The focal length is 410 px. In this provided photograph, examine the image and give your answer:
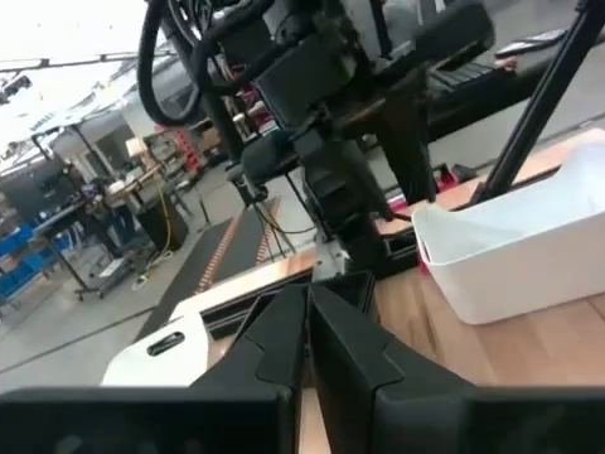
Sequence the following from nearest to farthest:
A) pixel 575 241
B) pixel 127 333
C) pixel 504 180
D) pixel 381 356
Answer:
pixel 381 356 → pixel 575 241 → pixel 504 180 → pixel 127 333

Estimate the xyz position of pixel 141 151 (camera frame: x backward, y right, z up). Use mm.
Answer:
(-4626, -1878, 876)

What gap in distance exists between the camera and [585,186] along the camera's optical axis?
0.451 m

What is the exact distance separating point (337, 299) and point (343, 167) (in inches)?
8.79

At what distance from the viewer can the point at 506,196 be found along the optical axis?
18.47 inches

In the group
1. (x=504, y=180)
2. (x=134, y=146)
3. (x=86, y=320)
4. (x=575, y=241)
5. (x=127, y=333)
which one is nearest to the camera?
(x=575, y=241)

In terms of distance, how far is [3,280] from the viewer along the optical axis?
467.0 cm

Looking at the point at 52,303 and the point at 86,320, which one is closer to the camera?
the point at 86,320

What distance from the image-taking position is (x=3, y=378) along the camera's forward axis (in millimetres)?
3395

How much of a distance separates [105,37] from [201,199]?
81.21 inches

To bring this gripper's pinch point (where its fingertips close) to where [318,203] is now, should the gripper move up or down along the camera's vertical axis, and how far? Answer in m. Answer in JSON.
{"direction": "up", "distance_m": 0.049}

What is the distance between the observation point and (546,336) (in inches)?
13.94

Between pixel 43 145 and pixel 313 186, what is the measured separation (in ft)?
16.560

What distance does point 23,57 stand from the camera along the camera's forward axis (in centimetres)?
366.6

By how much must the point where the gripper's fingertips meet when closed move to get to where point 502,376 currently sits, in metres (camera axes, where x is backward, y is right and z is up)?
(-0.229, 0.159, -0.100)

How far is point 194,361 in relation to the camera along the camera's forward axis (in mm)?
464

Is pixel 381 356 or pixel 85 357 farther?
pixel 85 357

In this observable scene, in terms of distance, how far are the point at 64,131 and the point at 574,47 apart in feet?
16.996

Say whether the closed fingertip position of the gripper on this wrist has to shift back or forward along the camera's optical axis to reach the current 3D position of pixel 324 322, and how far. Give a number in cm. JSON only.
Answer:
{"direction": "back", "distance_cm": 2.6}

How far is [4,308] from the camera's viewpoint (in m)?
4.874

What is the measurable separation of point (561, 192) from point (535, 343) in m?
0.189

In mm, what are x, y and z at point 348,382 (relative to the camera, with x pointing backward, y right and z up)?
(-70, 8, -26)

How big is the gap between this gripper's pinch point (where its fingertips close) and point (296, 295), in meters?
0.014

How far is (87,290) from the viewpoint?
4.125 m

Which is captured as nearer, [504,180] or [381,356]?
[381,356]

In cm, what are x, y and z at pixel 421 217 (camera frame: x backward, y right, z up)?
(-47.7, 13.4, 1.1)

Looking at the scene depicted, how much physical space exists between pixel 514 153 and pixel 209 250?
338.6 cm
